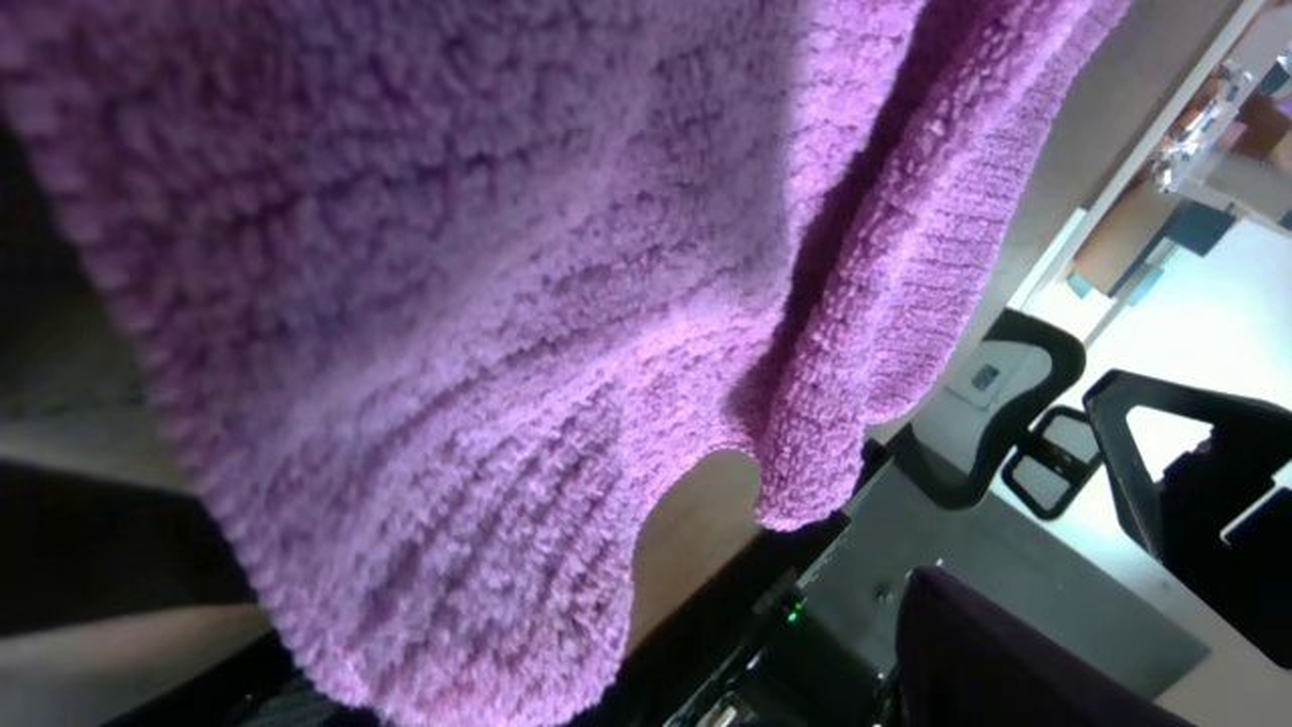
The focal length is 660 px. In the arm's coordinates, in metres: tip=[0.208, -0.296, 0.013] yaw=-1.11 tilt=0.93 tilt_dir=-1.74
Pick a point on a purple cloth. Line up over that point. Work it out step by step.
Purple cloth: at (491, 271)
Spot straight below the gripper: (602, 556)
Gap right in the image ≈ 0.003 m
Gap up in the image ≈ 0.050 m
Image right, in the arm's axes = (cos(yaw), sin(yaw)) = (cos(-1.11), sin(-1.11)) = (0.445, -0.896)
Image up, in the arm's axes = (-sin(yaw), cos(yaw)) = (0.896, 0.445)
Move = gap right · image right + gap up · image up = 0.003 · (0.445, -0.896) + 0.050 · (0.896, 0.445) = (0.046, 0.020) m
Goal = tip + move = (0.208, -0.296) + (0.046, 0.020) = (0.254, -0.276) m
Distance to move = √(0.046² + 0.020²) = 0.050 m
Lined up before the move (within 0.02 m)? 0.050 ≥ 0.02, so no
